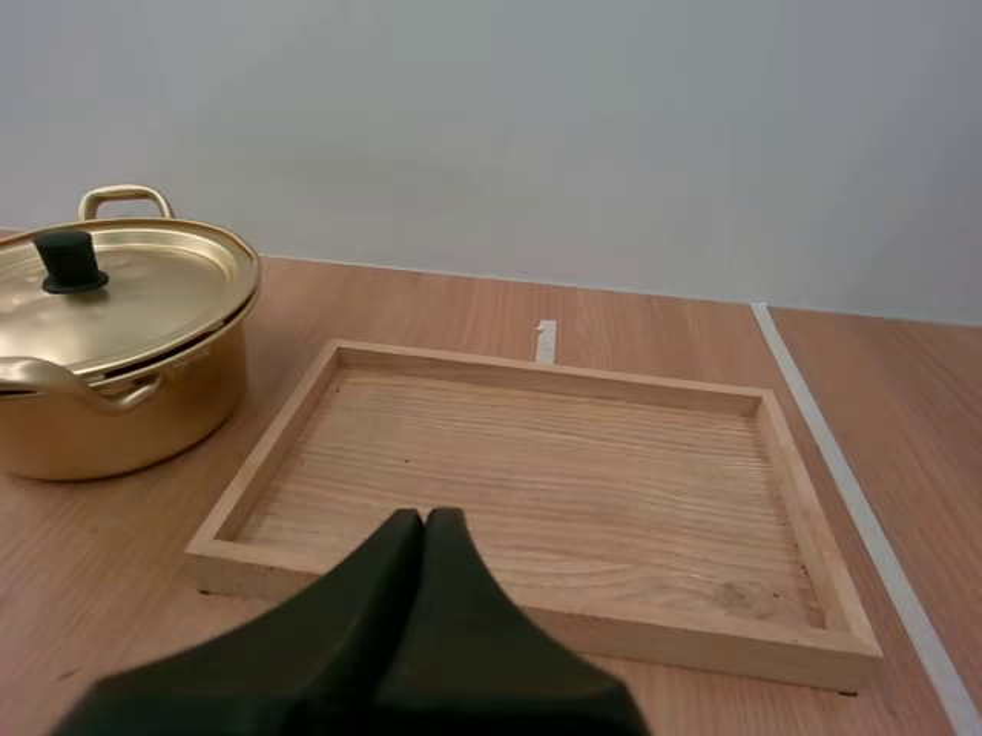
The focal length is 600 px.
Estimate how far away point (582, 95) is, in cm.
39.7
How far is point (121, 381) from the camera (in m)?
0.245
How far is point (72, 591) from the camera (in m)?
0.239
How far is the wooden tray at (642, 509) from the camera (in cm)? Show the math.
Real size ≈ 25.9 cm
Edges: (247, 458), (835, 545)
Size in pixels = √((835 - 247)² + (545 - 458)²) = 594 px
Depth = focal length × real size / size in pixels = 600 × 25.9 / 594 = 26.2 cm
